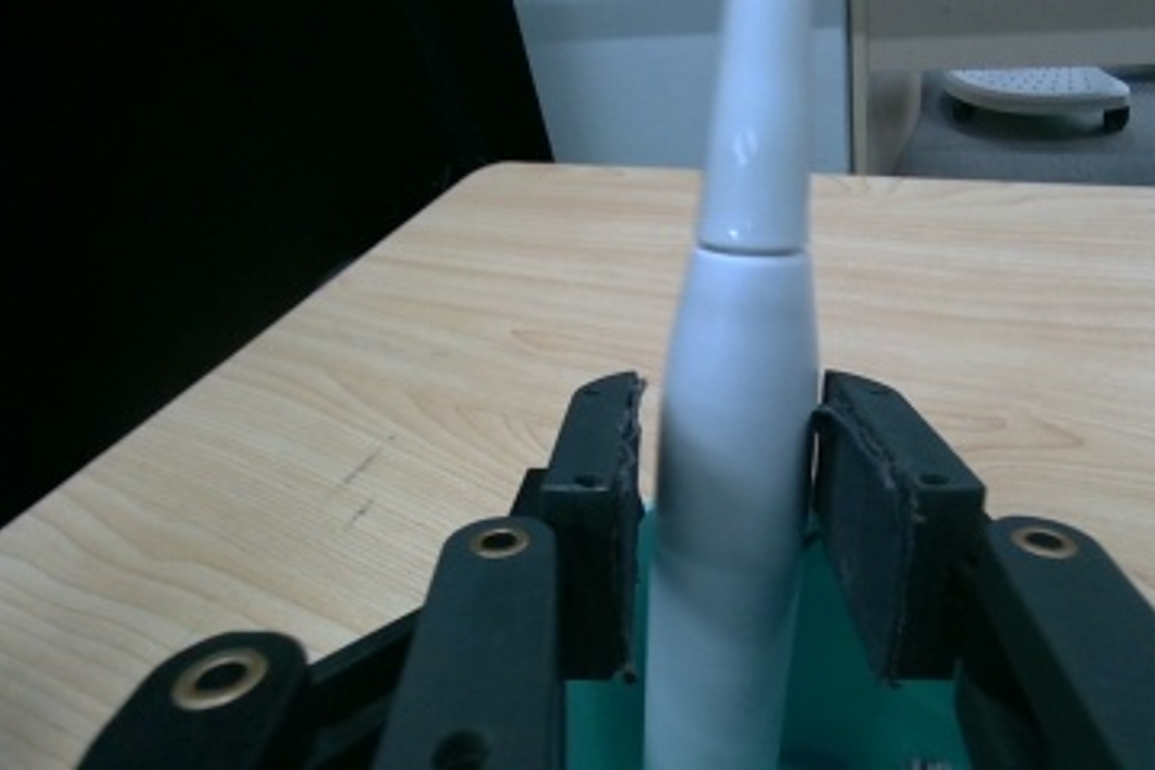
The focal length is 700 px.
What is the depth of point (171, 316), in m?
1.008
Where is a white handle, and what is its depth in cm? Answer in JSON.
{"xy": [739, 370], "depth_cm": 9.0}
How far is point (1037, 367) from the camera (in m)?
0.271
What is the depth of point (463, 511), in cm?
26.9
